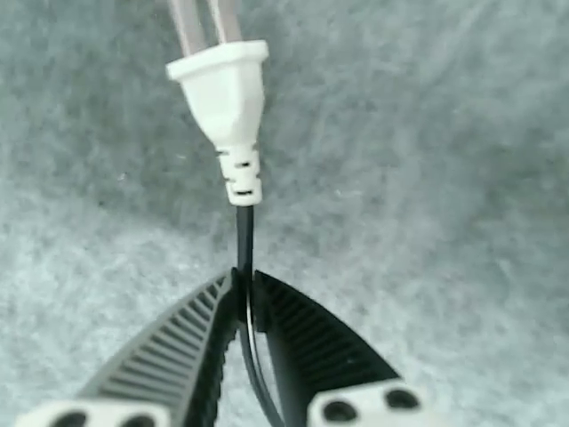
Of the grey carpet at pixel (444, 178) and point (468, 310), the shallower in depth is the grey carpet at pixel (444, 178).
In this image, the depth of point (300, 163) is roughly 11.2 centimeters.
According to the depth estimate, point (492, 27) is 10.2 centimeters from the camera.
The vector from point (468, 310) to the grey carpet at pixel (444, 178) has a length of 5.6 centimeters.
